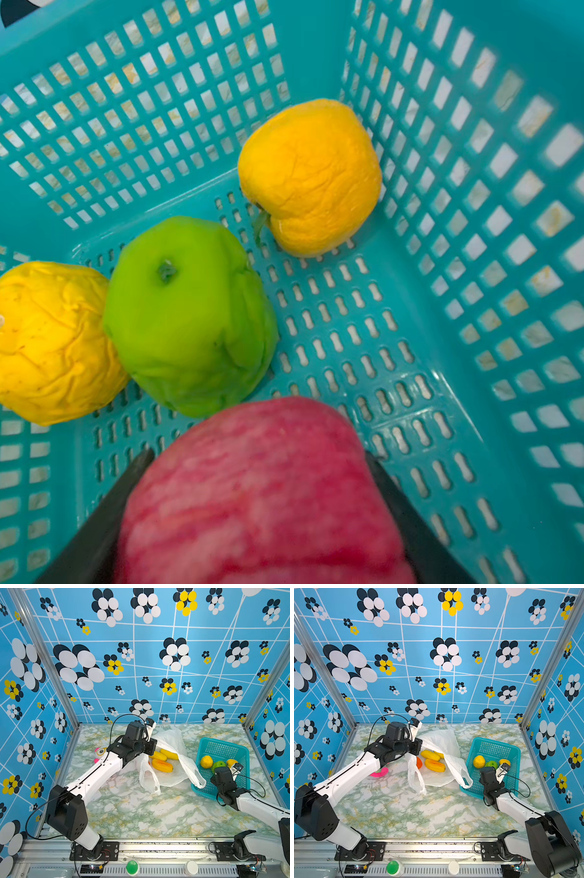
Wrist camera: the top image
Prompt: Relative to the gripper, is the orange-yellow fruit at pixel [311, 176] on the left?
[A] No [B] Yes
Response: A

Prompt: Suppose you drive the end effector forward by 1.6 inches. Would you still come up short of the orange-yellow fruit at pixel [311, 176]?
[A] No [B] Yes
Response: B

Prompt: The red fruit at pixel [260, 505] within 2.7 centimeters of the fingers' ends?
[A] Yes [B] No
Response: B

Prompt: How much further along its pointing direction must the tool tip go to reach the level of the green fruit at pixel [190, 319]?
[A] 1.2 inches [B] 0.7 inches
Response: A

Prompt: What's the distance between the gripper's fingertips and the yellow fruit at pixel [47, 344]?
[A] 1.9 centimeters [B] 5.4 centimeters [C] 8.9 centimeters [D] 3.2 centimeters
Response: C

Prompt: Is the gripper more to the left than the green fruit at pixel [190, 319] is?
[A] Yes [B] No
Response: B

